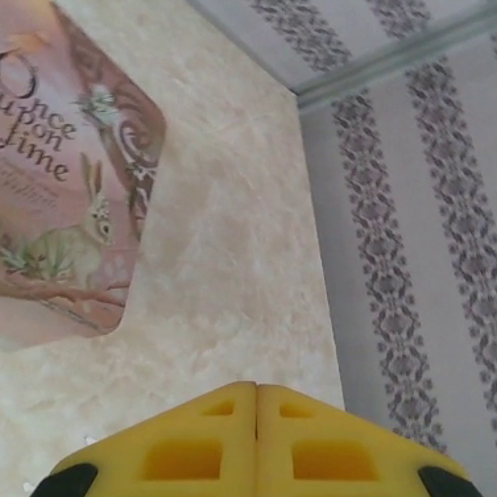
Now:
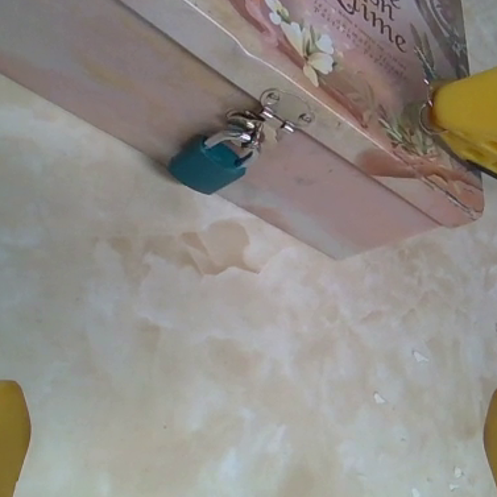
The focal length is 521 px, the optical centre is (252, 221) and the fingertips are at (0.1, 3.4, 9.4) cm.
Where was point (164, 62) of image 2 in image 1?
out of view
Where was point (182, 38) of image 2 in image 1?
out of view
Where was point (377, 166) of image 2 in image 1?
out of view
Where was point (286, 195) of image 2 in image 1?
out of view
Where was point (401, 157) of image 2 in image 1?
[16, 283]
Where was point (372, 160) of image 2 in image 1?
out of view
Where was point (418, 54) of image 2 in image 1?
[82, 181]
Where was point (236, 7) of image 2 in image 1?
out of view
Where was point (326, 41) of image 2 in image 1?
out of view
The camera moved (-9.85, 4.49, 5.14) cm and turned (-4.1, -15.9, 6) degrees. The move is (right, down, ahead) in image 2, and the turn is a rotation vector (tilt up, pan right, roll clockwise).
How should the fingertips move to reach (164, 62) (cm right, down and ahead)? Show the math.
In image 1: out of view, so can't triangulate
Estimated depth ≈ 18.2 cm
Right of the camera = (x − centre x) × depth ÷ focal length = (164 − 252) × 18.2 ÷ 521 = -3.1 cm
Down from the camera = (y − centre y) × depth ÷ focal length = (62 − 221) × 18.2 ÷ 521 = -5.6 cm
Offset = (right, down, depth) − fingertips = (-3.1, -5.6, 18.2) − (0.1, 3.4, 9.4) = (-3.2, -9.0, 8.8) cm
If I closed now, would that point be between the fingertips? no
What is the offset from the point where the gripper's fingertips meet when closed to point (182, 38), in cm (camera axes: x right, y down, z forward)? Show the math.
In image 1: out of view, so can't triangulate
Estimated depth ≈ 17.0 cm
Right of the camera = (x − centre x) × depth ÷ focal length = (182 − 252) × 17.0 ÷ 521 = -2.3 cm
Down from the camera = (y − centre y) × depth ÷ focal length = (38 − 221) × 17.0 ÷ 521 = -6.0 cm
Offset = (right, down, depth) − fingertips = (-2.3, -6.0, 17.0) − (0.1, 3.4, 9.4) = (-2.4, -9.4, 7.6) cm
If I closed now, would that point be between the fingertips? no
